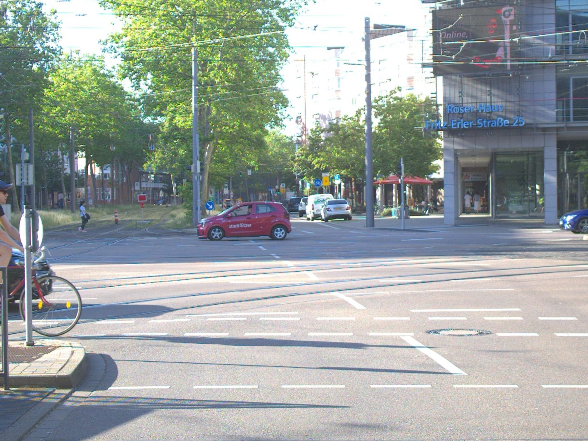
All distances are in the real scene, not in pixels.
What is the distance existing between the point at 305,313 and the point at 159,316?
1957 millimetres

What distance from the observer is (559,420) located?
8.76 meters

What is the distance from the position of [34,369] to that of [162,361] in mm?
1673

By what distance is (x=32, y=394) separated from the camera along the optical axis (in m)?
9.97

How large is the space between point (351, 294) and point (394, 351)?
7.36m

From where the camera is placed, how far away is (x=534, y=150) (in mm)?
67937

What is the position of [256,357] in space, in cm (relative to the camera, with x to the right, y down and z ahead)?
(-37, 133, 1233)

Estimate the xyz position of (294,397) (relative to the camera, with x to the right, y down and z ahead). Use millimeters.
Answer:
(4, 1365, 9795)

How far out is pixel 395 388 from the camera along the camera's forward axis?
10.2 metres

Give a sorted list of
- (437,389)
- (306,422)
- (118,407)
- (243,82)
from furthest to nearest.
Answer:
(243,82)
(437,389)
(118,407)
(306,422)

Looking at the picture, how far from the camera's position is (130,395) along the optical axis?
9.88m

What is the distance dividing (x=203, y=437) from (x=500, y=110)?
55472 mm

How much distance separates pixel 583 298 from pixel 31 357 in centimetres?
992

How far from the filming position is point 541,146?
6295 centimetres

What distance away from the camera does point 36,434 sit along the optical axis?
8264mm

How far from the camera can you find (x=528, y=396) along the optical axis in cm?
983

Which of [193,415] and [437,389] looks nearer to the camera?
[193,415]

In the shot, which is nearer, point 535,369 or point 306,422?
point 306,422

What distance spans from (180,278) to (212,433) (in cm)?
1683

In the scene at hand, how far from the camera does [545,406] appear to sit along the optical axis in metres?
9.34

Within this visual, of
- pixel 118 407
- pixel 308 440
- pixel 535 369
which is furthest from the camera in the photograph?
pixel 535 369

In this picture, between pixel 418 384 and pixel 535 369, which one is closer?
pixel 418 384

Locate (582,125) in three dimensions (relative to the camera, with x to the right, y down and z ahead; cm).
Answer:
(1420, -465, 6185)
